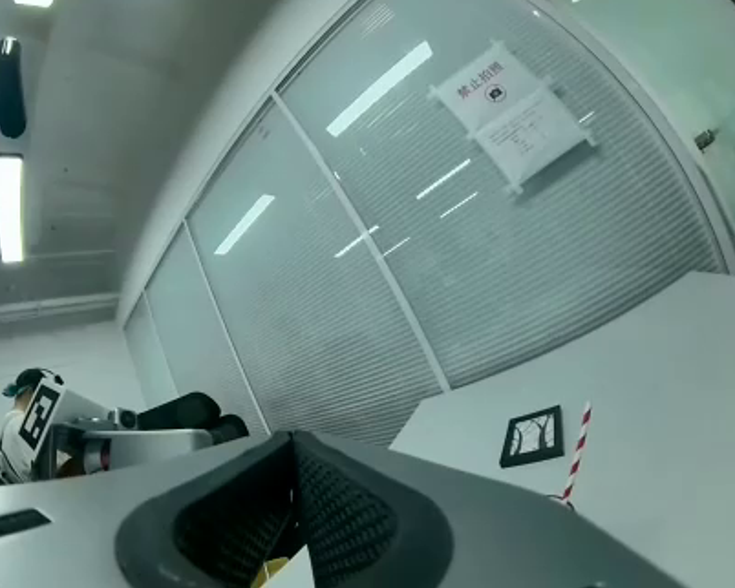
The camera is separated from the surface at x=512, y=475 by 41.6 cm.
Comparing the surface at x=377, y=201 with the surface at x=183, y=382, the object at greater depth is the surface at x=183, y=382.
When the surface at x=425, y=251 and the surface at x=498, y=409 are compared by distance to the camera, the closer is the surface at x=498, y=409.
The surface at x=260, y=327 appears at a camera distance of 142.4 cm.
